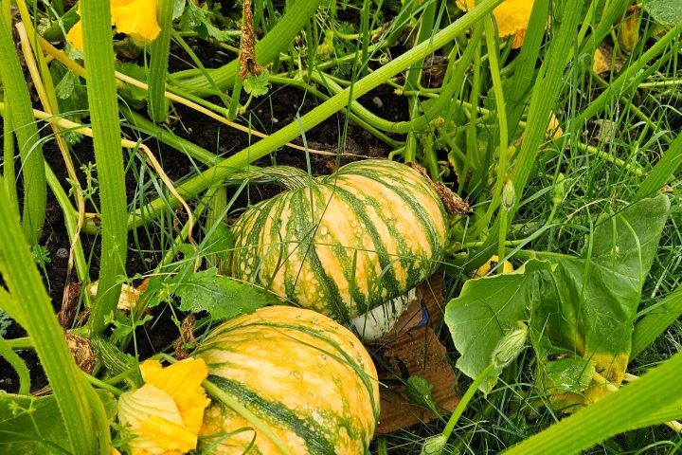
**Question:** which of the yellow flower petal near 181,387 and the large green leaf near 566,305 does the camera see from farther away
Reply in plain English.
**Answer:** That's the large green leaf.

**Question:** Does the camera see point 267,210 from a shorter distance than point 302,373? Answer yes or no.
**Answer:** No.

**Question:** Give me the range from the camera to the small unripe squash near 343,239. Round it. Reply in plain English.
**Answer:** About 1.2 metres from the camera.

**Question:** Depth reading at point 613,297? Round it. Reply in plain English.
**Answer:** 1.2 metres.

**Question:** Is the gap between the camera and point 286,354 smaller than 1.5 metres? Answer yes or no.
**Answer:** Yes.

